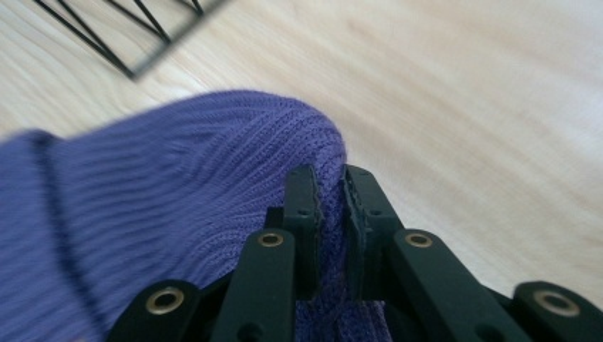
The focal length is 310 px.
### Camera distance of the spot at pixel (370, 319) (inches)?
roughly 3.7 in

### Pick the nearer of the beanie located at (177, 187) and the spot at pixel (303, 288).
the spot at pixel (303, 288)

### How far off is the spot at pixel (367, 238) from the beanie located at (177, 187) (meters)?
roughly 0.120 m

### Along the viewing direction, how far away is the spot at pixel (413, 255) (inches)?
roughly 2.6 in

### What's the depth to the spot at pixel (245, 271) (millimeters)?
roughly 60 mm

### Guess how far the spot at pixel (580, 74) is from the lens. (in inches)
roughly 6.9 in

